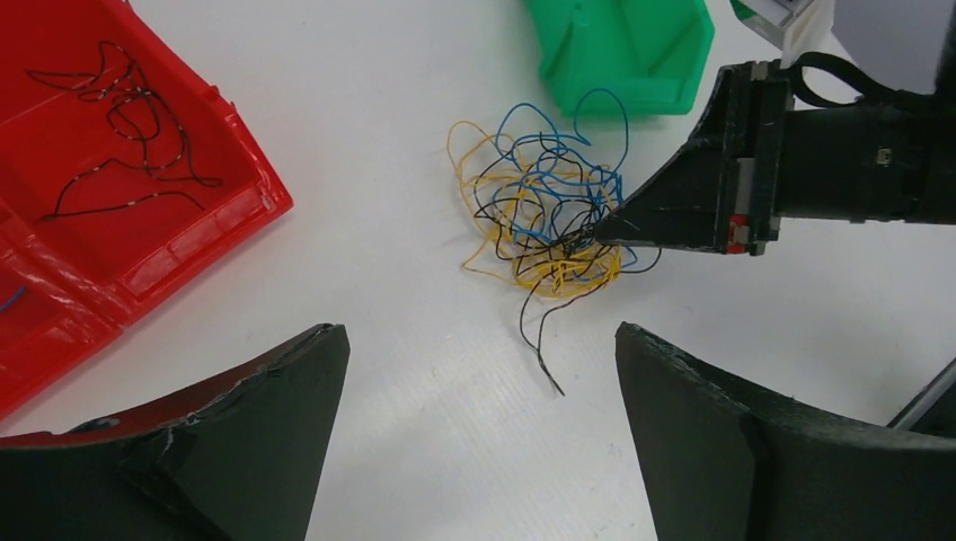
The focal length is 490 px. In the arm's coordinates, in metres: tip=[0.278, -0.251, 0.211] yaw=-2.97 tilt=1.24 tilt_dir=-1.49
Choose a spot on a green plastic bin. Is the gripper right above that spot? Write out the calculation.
Green plastic bin: pixel (622, 45)
Going straight down, the gripper lands at: (412, 399)
Gap right in the image ≈ 0.179 m
Gap up in the image ≈ 0.329 m
Image right, in the arm's axes = (cos(yaw), sin(yaw)) = (cos(-2.97), sin(-2.97)) = (-0.985, -0.171)
Image up, in the arm's axes = (-sin(yaw), cos(yaw)) = (0.171, -0.985)
Move = gap right × image right + gap up × image up = 0.179 × (-0.985, -0.171) + 0.329 × (0.171, -0.985) = (-0.120, -0.355) m
Target = tip + move = (0.278, -0.251) + (-0.120, -0.355) = (0.158, -0.606) m
Distance to move = √((-0.120)² + (-0.355)²) = 0.375 m
Lined up (within 0.02 m)? 0.375 ≥ 0.02, so no
